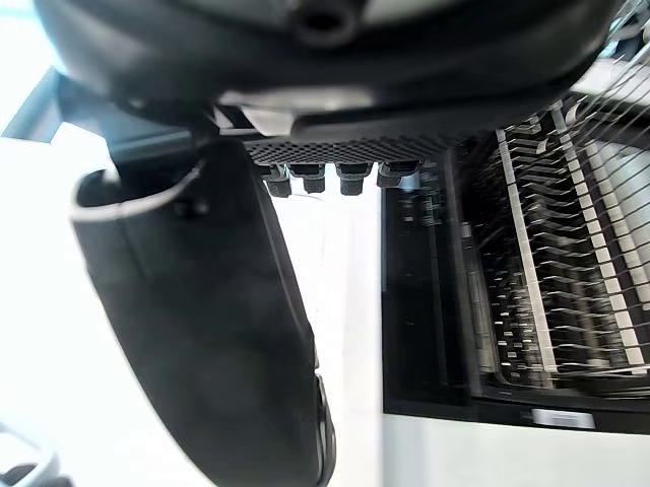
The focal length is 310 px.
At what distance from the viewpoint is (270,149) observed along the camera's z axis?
78 mm

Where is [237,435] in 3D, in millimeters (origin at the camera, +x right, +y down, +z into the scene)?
(-20, 41, 67)

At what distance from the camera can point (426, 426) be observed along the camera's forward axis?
296mm

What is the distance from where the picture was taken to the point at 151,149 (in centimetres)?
5.2

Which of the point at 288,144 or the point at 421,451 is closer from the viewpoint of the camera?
the point at 288,144

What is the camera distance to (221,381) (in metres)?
0.061

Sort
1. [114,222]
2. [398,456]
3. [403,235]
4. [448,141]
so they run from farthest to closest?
[403,235]
[398,456]
[448,141]
[114,222]

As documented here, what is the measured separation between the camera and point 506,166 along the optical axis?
0.477 metres

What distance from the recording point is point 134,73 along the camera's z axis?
4.4cm

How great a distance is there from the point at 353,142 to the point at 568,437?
1.313 ft

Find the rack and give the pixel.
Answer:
[554,264]

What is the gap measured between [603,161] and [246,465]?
636 mm

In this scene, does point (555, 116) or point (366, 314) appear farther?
point (555, 116)

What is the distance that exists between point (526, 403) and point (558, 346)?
0.085 meters

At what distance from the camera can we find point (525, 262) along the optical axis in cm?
40.5

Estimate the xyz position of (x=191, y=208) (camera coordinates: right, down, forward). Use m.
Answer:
(-0.024, -0.007, 0.053)

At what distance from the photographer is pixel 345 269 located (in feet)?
1.073

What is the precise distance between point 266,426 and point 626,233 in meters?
0.553
